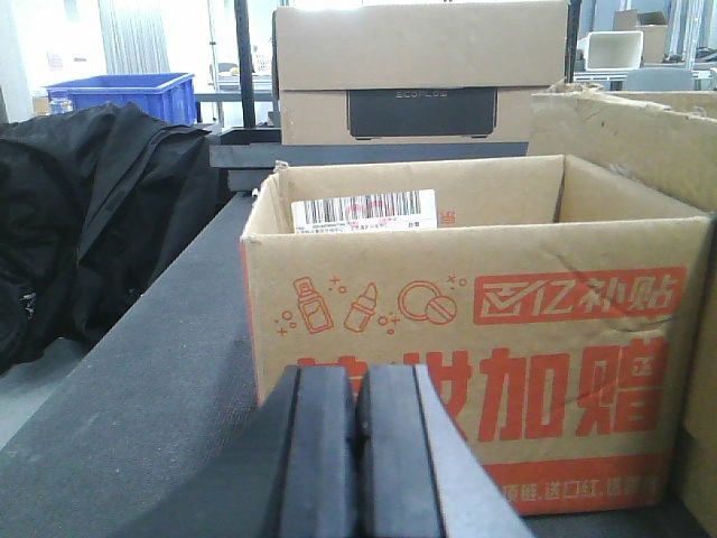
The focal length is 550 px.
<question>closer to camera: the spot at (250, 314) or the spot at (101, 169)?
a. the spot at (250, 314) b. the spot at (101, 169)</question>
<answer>a</answer>
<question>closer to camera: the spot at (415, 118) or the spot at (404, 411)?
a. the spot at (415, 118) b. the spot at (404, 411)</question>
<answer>b</answer>
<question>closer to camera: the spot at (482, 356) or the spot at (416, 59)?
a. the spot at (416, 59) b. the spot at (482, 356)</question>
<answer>b</answer>
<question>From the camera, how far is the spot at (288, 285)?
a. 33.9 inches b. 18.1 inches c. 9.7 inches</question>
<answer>c</answer>
